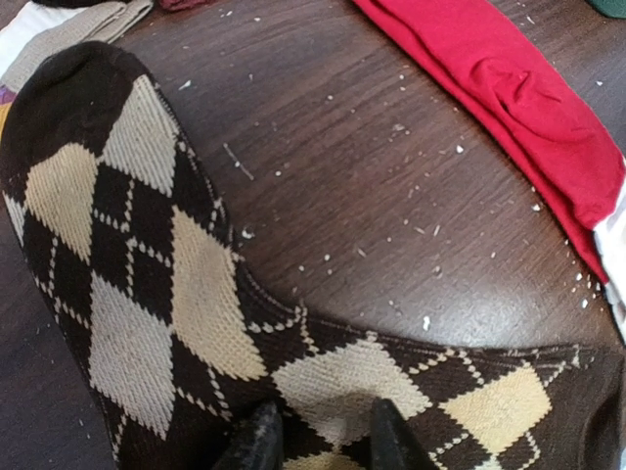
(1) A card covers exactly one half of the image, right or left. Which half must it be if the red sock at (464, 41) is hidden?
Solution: Right.
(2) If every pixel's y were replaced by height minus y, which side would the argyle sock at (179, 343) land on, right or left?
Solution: Left.
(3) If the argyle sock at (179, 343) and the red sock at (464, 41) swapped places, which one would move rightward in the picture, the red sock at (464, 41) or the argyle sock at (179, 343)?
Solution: The argyle sock.
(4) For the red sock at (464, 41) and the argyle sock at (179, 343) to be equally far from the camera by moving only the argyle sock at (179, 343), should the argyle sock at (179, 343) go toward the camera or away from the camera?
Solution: Away from the camera.
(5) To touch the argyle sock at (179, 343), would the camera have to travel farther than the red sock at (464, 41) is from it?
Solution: No.
